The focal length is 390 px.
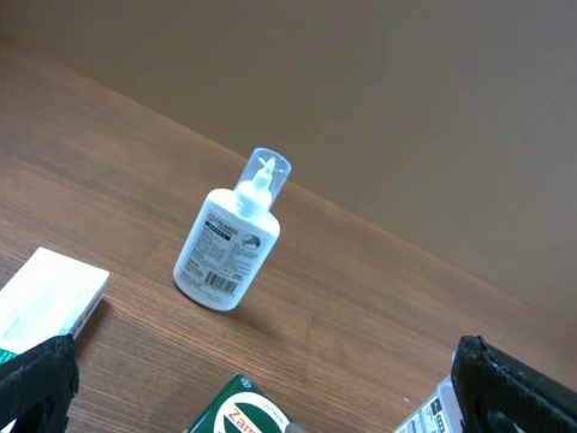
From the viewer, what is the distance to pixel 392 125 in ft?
1.892

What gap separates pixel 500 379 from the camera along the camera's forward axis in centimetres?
7.8

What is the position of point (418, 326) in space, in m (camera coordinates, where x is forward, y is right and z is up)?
(0.469, 0.154, -0.130)

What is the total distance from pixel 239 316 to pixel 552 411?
29.3 cm

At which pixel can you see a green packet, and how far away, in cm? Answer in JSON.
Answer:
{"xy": [244, 414], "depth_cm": 23.7}

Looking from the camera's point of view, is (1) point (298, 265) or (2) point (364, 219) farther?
(2) point (364, 219)

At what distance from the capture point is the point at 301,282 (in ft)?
1.403

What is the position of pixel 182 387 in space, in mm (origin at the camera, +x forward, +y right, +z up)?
(261, -72, -117)

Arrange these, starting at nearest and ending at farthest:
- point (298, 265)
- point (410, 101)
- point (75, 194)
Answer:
point (75, 194) → point (298, 265) → point (410, 101)

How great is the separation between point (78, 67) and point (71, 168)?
11.03 inches

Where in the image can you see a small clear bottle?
[232,242]

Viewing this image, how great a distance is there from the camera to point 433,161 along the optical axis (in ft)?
1.955

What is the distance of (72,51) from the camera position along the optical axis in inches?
22.49

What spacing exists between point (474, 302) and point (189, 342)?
46.6 cm

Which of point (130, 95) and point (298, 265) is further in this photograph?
point (130, 95)

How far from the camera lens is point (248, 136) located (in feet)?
1.988

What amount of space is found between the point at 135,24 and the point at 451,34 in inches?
17.07

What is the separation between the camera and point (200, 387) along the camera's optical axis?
10.52 inches

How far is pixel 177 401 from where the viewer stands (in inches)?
9.90
